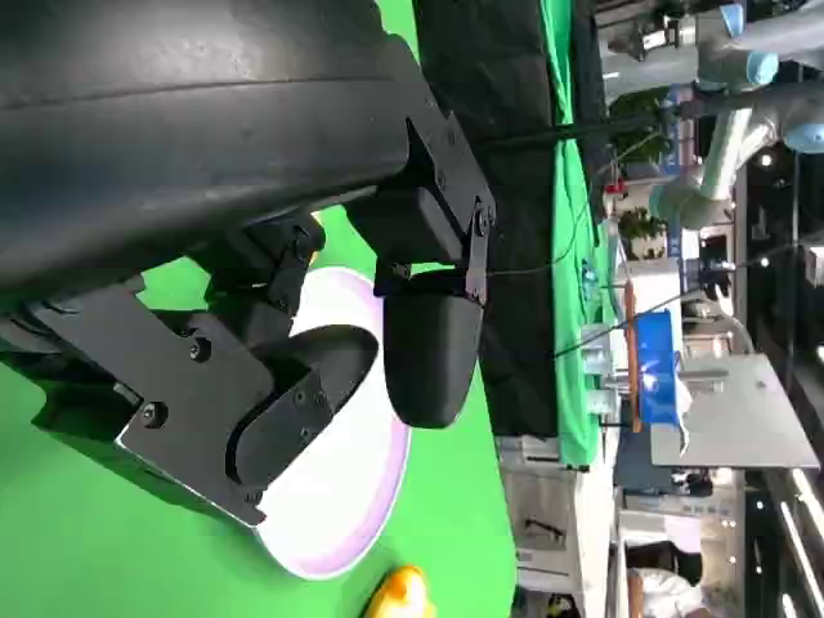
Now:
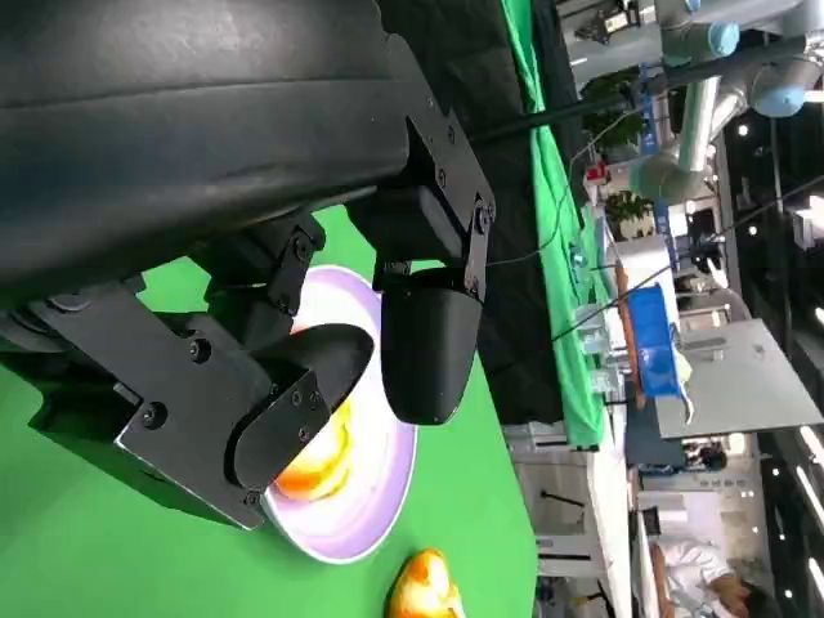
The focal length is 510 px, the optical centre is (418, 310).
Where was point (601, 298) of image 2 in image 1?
[608, 318]
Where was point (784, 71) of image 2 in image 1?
[819, 108]
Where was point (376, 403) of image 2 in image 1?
[372, 412]
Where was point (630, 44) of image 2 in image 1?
[665, 63]
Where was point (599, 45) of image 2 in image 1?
[633, 61]
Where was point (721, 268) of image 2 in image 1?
[728, 296]
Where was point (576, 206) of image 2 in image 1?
[593, 223]
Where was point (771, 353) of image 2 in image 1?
[772, 390]
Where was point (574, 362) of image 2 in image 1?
[574, 381]
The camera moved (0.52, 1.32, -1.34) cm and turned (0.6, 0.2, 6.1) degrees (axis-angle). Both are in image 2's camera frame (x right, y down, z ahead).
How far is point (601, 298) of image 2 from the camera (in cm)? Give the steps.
Match in image 1: (608, 318)
Lens distortion: small
Corrected for the turn = (608, 318) rotated by (-0.6, -0.2, -6.1) degrees = (606, 303)
Shift in x = 606 - 601 = 5 px, too small to triangulate
Depth by eye ~ 134.0 cm
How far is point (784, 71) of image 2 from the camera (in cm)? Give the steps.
Match in image 1: (819, 108)
Lens distortion: small
Corrected for the turn = (819, 108) rotated by (-0.6, -0.2, -6.1) degrees = (791, 74)
Shift in x = 791 - 784 = 7 px, too small to triangulate
Depth by eye ~ 144.0 cm
